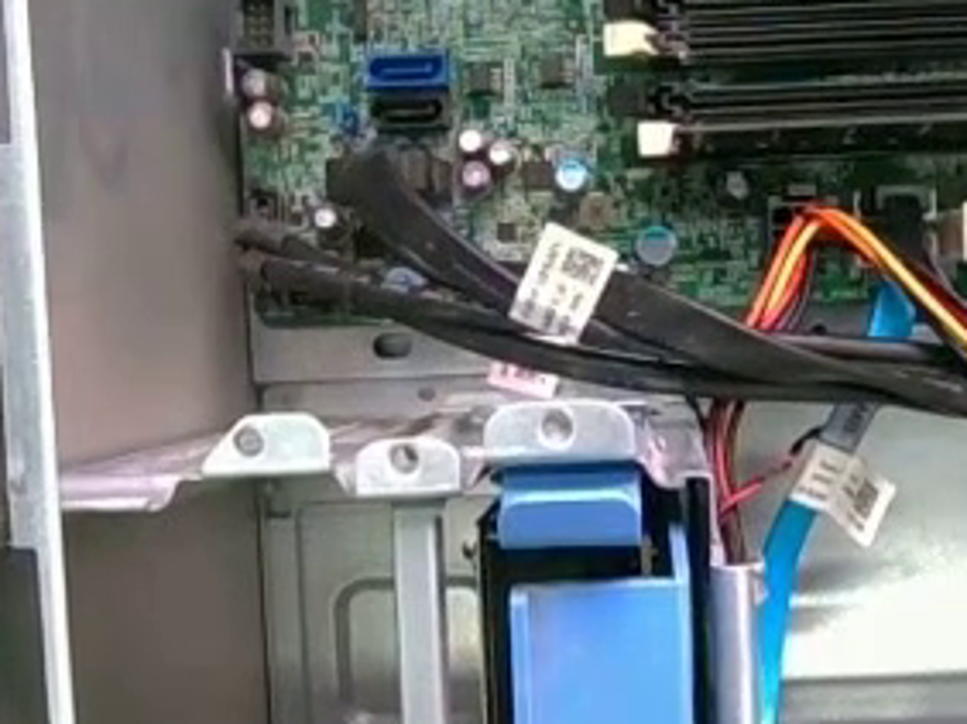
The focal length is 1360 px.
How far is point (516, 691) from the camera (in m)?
0.158
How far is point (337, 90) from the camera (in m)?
0.293
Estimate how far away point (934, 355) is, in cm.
24.8
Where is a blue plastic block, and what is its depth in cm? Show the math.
Position in the image: (594, 646)
Edge pixels: (513, 669), (691, 665)
Size in pixels = sqrt((691 - 513)^2 + (669 - 665)^2) = 178 px
Actual size: about 2.1 cm
Depth = focal length * actual size / size in pixels = 1360 * 2.1 / 178 = 16.0 cm
